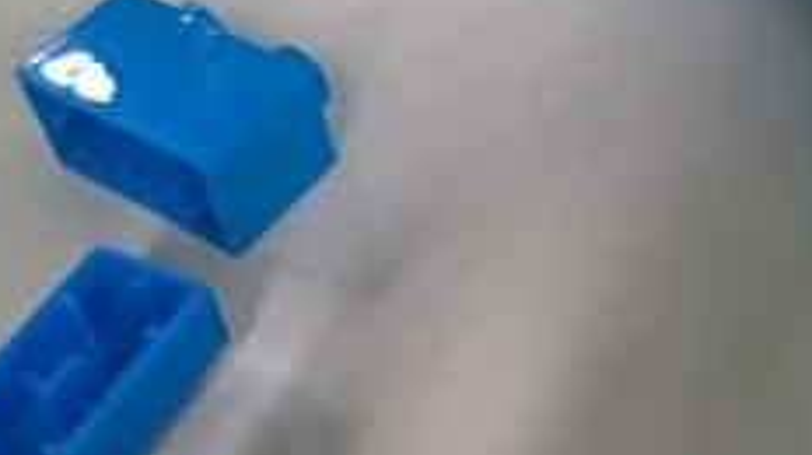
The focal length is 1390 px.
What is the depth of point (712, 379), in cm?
15.9
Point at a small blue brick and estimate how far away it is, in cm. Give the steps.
Position in the image: (173, 110)
Opposite edges: (56, 42), (316, 180)
Size in the image = sqrt((316 - 56)**2 + (180 - 42)**2) = 294 px
Actual size ~ 3.5 cm
Depth = focal length * actual size / size in the image = 1390 * 3.5 / 294 = 16.5 cm
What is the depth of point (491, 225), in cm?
17.6
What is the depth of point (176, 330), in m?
0.15
